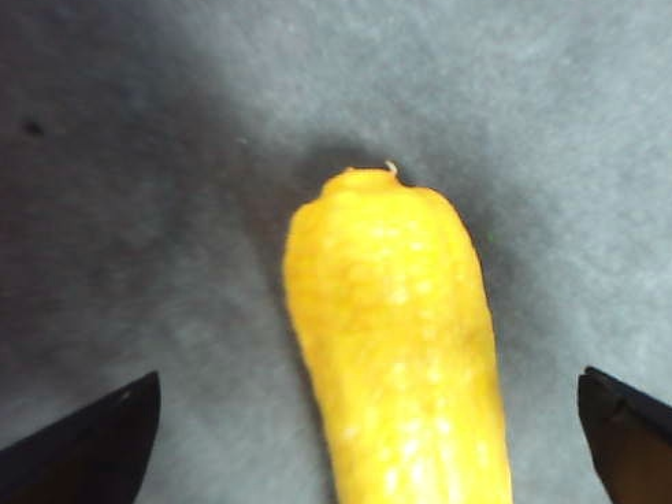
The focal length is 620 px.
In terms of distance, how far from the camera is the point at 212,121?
0.163 m

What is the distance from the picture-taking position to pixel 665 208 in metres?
0.177

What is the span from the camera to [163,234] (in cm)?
16.1

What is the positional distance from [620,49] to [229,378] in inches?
5.63

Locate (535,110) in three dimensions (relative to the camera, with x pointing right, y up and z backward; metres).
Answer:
(0.056, 0.040, -0.173)

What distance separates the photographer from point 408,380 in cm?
12.4

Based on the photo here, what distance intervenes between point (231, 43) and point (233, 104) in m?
0.016

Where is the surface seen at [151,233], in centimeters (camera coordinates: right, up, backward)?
(-4.7, 0.5, -16.1)

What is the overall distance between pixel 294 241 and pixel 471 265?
1.54 inches

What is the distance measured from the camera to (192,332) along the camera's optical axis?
0.527ft

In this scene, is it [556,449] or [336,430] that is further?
[556,449]

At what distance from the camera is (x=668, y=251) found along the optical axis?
0.176 meters

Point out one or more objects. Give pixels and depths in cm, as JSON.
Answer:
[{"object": "cob", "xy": [401, 388], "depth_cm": 12.4}]

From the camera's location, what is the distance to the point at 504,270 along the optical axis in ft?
0.559

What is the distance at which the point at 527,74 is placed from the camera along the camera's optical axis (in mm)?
173

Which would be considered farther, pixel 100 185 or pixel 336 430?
pixel 100 185

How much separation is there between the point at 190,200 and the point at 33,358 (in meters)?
0.054

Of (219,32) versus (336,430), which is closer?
(336,430)
